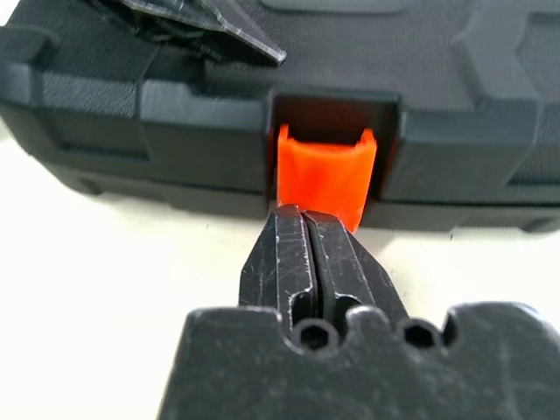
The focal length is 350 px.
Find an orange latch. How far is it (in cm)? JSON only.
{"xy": [324, 178], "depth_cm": 9.2}
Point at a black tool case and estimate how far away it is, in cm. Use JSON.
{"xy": [451, 80], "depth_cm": 10.3}
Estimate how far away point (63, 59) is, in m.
0.108
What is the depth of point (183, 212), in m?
0.147
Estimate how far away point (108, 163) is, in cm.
12.1
